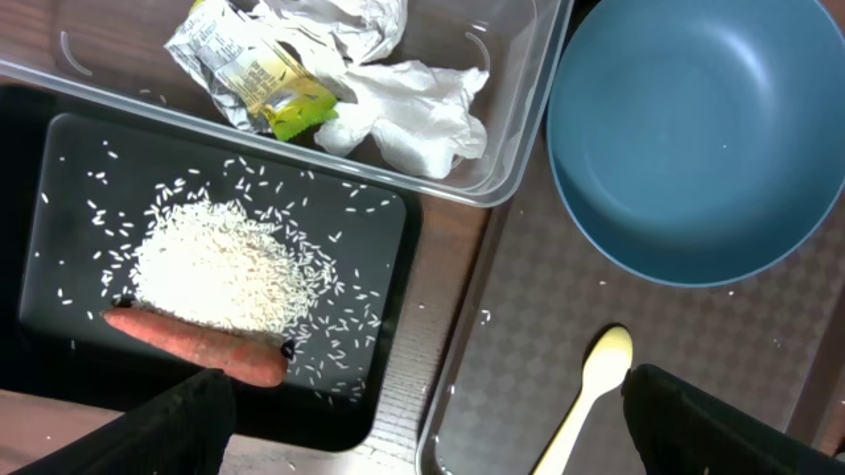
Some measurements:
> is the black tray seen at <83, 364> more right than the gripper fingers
No.
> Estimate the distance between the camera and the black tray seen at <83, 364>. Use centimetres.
Approx. 30.5 centimetres.
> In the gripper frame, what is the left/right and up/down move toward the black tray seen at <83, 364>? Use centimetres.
Left 24.6 centimetres / down 14.4 centimetres.
